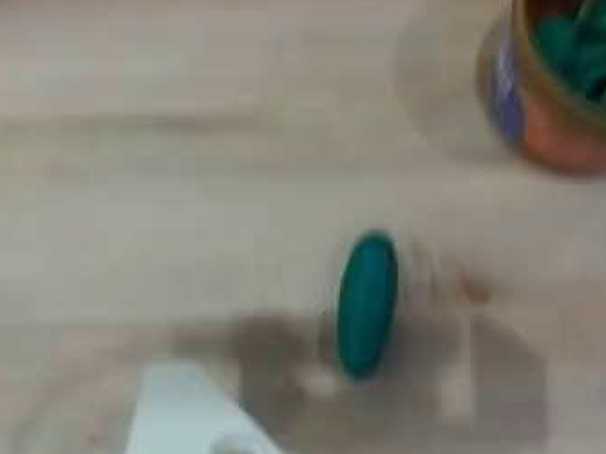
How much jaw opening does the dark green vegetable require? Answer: roughly 0.034 m
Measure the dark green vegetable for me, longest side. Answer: 0.088 m.
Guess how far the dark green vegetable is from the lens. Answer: The dark green vegetable sits about 0.376 m away.
